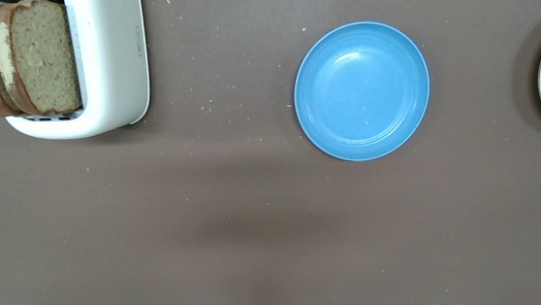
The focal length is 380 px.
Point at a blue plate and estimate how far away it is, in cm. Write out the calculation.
Position in the image: (361, 97)
Opposite edges: (362, 21), (362, 159)
Size in pixels = 159 − 21 = 138 px
True size ≈ 19.8 cm
Depth = focal length × true size ÷ size in pixels = 380 × 19.8 ÷ 138 = 54.5 cm
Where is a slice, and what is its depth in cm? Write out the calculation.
Position in the image: (33, 49)
Opposite edges: (25, 1), (45, 114)
Size in pixels = √((45 − 25)² + (114 − 1)²) = 115 px
True size ≈ 10.5 cm
Depth = focal length × true size ÷ size in pixels = 380 × 10.5 ÷ 115 = 34.7 cm
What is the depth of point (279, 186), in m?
0.616
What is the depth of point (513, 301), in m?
0.687
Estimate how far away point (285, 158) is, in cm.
60.2
